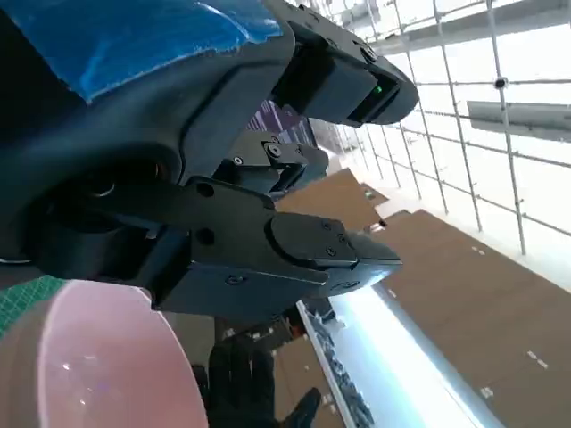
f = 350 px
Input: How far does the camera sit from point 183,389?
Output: I'd say 32.6 cm.
